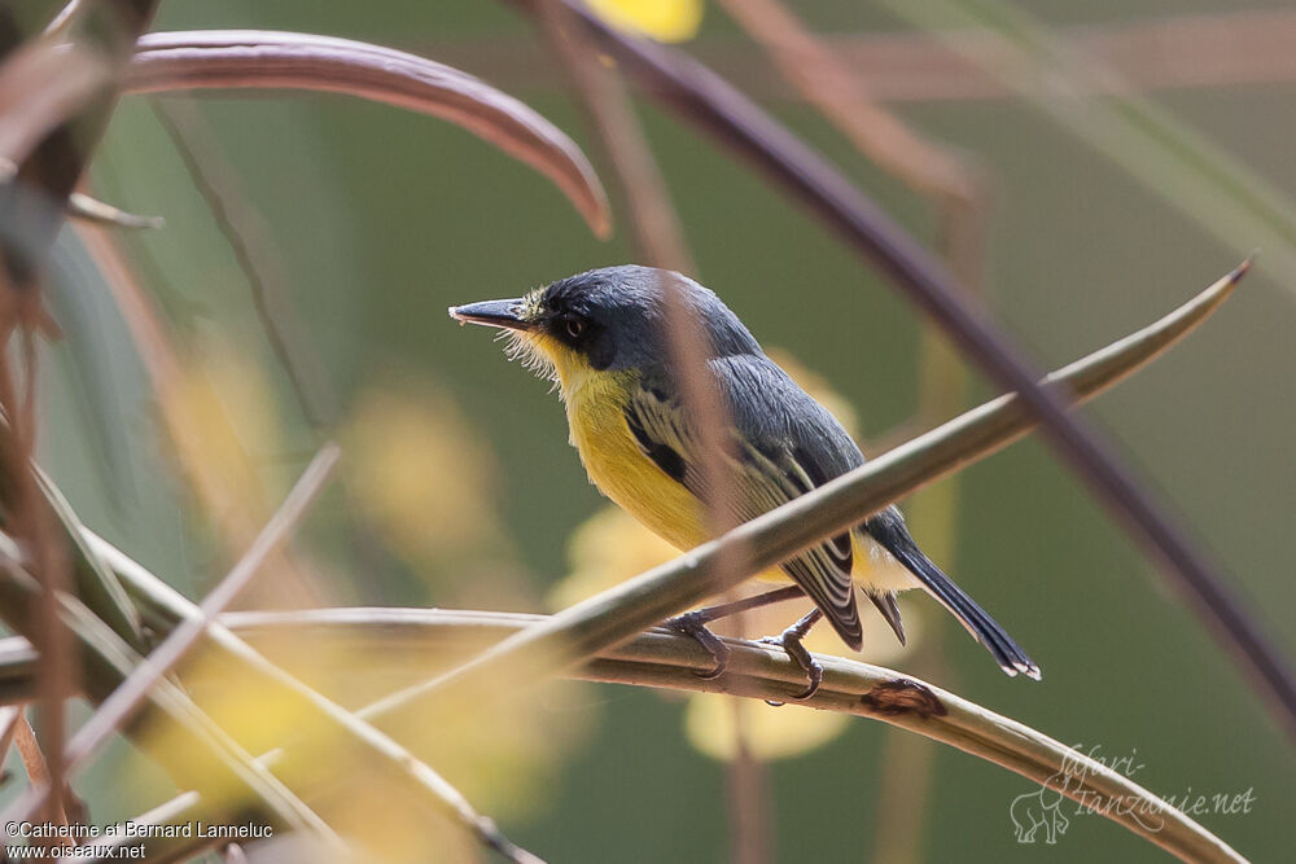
i need the depth for the bird near column 760, row 451

Around 9.7 inches

